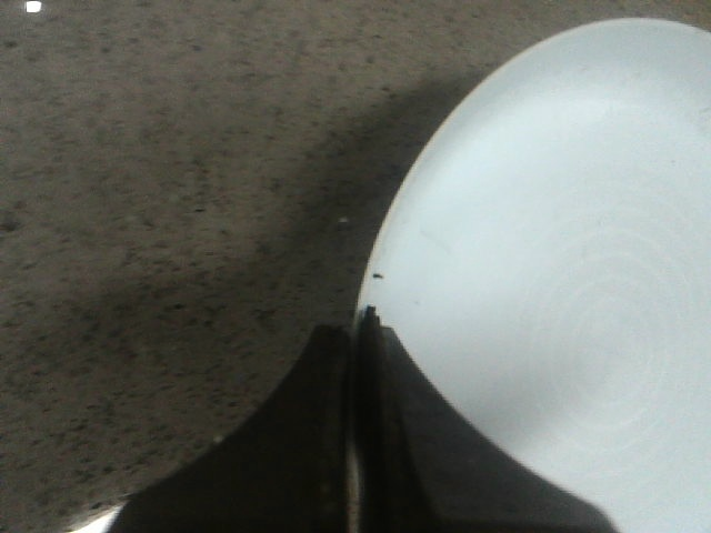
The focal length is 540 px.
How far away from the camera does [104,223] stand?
7.47 inches

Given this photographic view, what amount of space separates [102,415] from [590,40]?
0.190 metres

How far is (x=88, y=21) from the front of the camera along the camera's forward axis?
20.0cm

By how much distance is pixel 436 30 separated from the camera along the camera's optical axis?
0.239m

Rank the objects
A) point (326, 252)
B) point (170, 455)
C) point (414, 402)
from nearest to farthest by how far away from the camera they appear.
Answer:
point (414, 402) → point (170, 455) → point (326, 252)

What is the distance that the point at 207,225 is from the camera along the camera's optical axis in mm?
199

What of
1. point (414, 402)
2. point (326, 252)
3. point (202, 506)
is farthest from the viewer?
point (326, 252)

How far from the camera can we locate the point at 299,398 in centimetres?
8.9

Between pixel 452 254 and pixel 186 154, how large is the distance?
0.352 feet

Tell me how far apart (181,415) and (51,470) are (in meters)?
0.041

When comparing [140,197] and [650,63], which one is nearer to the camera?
[650,63]

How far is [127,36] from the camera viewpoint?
0.203m

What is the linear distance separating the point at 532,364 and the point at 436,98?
12.0cm

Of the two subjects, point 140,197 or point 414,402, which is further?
point 140,197

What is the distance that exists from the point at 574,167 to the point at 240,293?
12.1cm

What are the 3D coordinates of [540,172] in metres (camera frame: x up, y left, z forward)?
(0.021, -0.055, 0.164)

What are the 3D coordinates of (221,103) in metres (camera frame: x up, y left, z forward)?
(0.053, 0.051, 0.208)

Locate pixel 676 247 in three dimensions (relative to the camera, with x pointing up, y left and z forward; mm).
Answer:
(-2, -107, 184)

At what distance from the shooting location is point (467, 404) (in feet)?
0.518

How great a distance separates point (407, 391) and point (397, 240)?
0.062 metres

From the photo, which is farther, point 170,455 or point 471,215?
point 170,455

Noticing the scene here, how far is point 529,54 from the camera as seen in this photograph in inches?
6.03

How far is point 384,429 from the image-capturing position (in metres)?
0.085
